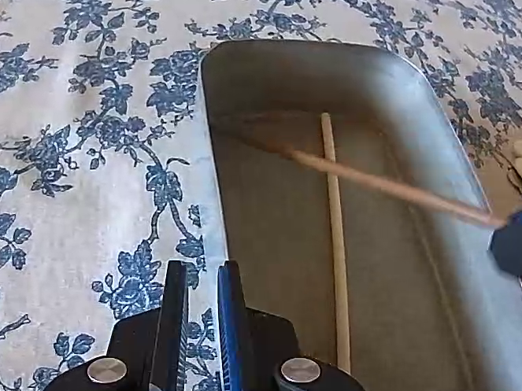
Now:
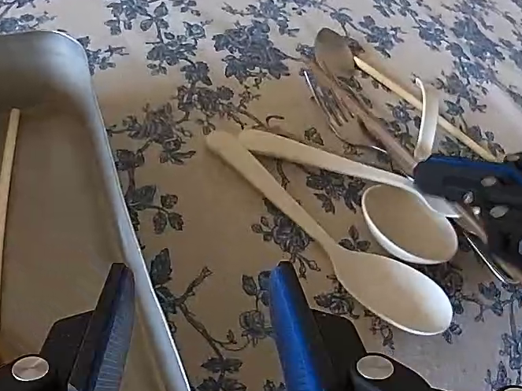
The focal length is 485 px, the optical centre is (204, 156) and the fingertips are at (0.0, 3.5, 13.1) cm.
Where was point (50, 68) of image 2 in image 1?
[372, 84]
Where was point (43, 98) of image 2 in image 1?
[347, 109]
